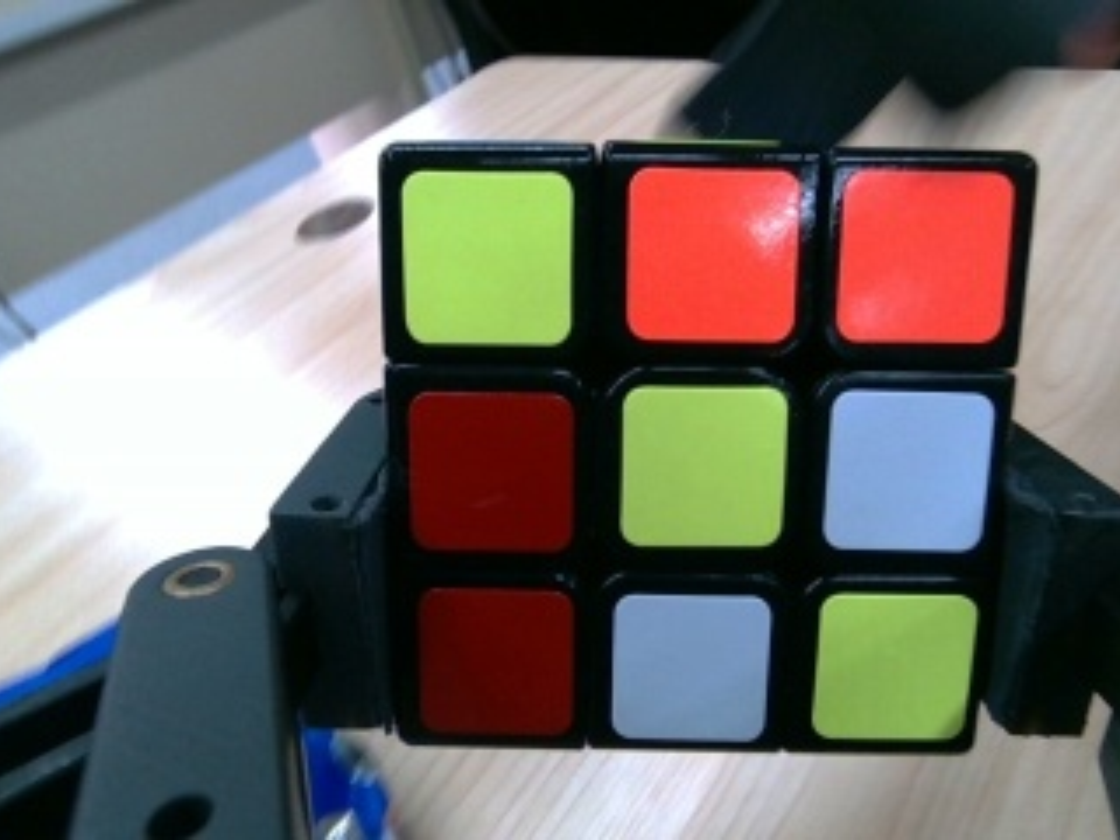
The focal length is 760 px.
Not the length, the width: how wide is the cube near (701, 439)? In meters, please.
around 0.017 meters
